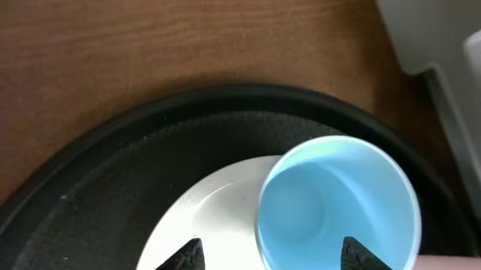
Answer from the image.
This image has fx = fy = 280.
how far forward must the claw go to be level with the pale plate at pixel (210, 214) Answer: 8.6 cm
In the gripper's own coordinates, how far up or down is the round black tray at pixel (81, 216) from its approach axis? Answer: down: 4.7 cm
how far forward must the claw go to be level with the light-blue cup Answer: 9.2 cm
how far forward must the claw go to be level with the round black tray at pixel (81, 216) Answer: 7.7 cm
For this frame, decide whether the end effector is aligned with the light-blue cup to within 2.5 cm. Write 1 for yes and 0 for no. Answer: 0
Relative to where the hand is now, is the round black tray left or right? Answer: left
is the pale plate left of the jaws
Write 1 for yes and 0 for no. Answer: 1
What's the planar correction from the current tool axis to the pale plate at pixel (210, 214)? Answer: left: 4.5 cm, then down: 5.2 cm
